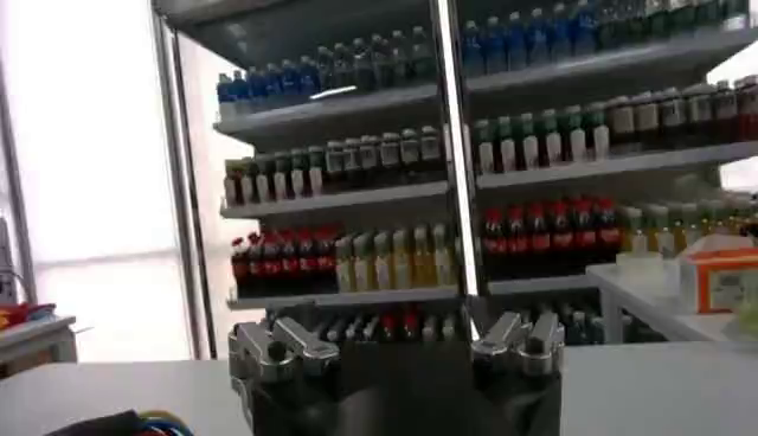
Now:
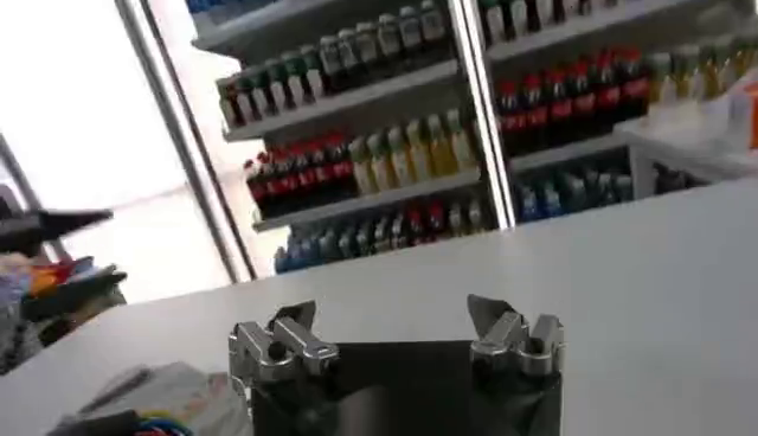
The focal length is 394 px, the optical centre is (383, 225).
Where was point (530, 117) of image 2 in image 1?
[510, 245]
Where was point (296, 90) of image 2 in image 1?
[297, 182]
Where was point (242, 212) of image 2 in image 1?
[219, 287]
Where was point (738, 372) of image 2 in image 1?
out of view
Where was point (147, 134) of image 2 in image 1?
[152, 196]
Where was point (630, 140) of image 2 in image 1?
[601, 284]
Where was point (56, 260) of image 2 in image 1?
[21, 301]
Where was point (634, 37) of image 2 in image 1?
[613, 189]
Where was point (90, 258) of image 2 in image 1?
[52, 306]
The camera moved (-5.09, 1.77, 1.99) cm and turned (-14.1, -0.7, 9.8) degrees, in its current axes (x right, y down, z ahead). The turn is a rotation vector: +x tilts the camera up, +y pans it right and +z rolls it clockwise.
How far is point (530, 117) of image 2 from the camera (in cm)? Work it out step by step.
Match in image 1: (510, 245)
Lens distortion: small
Without the rotation = (510, 245) rotated by (14.1, 0.7, -9.8) degrees = (512, 124)
Disparity in x = 512 − 530 = -18 px
Pixels from centre = 512 − 383 = 129 px
Depth = (focal length × move right − pixels from centre × move ahead) / disparity = (394 × (-5.09) − 129 × 1.99) / (-18) = (-2005.46 − 256.71) / (-18) = -2262.17 / (-18) = 125.7 cm
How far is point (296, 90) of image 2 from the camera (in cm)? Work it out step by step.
Match in image 1: (297, 182)
Lens distortion: small
Without the rotation = (297, 182) rotated by (14.1, 0.7, -9.8) degrees = (283, 96)
Disparity in x = 283 − 296 = -13 px
Pixels from centre = 283 − 383 = -100 px
Depth = (focal length × move right − pixels from centre × move ahead) / disparity = (394 × (-5.09) − (-100) × 1.99) / (-13) = (-2005.46 − (-199)) / (-13) = -1806.46 / (-13) = 139.0 cm
